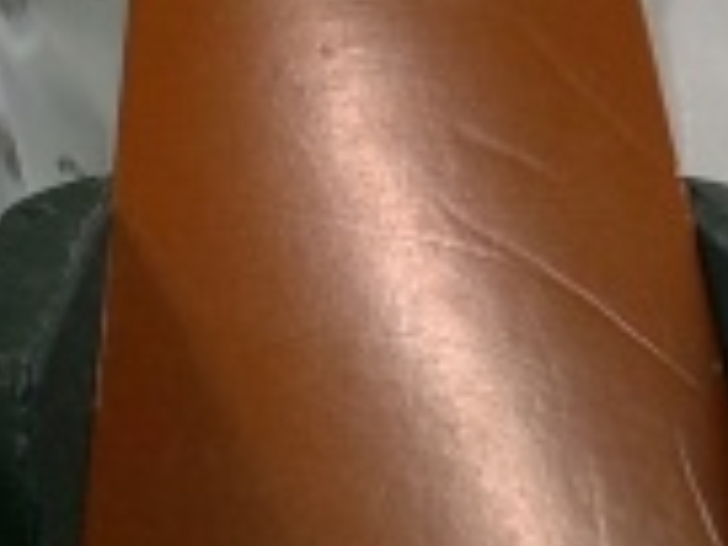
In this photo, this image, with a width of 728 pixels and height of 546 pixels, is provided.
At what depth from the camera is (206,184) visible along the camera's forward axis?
9.3 cm

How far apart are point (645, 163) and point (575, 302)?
1.4cm

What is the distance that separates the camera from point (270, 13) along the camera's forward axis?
0.336 feet

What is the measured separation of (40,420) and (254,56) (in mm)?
41

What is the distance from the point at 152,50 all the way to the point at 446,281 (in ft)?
0.11

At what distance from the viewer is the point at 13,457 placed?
0.225 feet

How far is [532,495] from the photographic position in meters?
0.08

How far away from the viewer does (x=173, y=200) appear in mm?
92

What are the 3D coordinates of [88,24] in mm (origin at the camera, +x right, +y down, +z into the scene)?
(-54, -49, 221)

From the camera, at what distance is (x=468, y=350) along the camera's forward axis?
0.09 meters

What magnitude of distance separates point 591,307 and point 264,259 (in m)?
0.03

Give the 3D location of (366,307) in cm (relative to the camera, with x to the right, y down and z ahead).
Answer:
(0.0, 0.2, 8.9)

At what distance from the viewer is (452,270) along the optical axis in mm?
91

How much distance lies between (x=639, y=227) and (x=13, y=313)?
49 mm

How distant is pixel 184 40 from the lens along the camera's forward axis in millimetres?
101

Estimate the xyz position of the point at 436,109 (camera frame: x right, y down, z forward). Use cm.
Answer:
(0.6, -1.4, 9.7)

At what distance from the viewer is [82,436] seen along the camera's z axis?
8.1 cm

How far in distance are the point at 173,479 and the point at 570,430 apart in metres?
0.03
